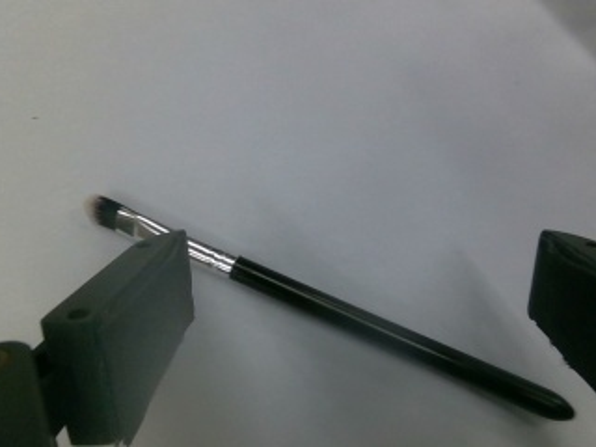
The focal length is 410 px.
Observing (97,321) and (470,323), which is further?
(470,323)

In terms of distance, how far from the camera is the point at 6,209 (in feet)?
0.451

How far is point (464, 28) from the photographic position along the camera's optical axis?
141 mm

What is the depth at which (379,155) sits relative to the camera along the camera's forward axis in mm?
131

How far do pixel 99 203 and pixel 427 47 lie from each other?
0.401 feet

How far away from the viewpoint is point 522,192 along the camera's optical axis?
124mm

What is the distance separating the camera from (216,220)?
0.426 ft

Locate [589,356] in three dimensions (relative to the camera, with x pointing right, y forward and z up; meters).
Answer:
(0.056, 0.074, -0.026)

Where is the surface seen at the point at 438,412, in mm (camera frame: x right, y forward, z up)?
(39, 110, -53)

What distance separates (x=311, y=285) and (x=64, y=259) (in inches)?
3.07

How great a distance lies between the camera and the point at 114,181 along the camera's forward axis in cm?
13.7

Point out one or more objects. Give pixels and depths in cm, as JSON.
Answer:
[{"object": "brush", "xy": [332, 311], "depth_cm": 11.6}]

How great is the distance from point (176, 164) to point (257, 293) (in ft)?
0.167

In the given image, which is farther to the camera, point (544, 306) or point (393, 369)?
point (393, 369)

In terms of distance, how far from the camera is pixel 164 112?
14.2cm

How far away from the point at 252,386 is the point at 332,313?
31 millimetres

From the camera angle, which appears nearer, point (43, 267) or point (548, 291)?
point (548, 291)

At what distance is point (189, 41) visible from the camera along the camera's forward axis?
14.8 centimetres
